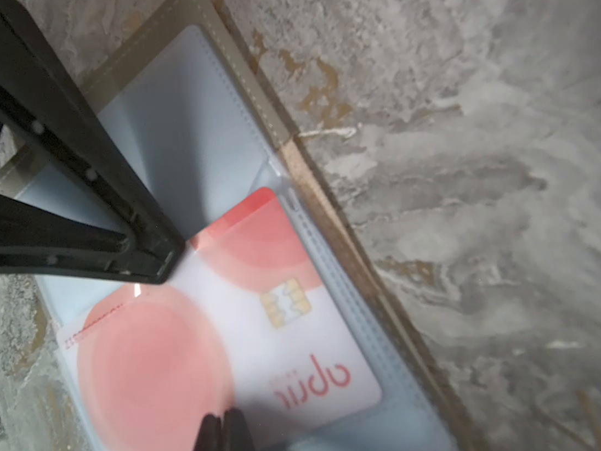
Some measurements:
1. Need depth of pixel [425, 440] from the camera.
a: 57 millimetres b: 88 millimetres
b
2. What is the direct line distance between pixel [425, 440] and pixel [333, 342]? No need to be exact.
26 millimetres
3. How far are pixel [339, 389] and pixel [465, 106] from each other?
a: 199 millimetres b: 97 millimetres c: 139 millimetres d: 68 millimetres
d
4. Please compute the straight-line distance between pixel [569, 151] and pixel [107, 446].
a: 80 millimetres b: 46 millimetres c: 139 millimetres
c
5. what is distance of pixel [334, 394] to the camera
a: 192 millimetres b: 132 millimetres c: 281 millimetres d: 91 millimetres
d
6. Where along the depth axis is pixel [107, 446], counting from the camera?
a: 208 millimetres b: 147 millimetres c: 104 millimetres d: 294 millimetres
c
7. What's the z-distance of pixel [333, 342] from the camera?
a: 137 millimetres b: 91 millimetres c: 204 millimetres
b
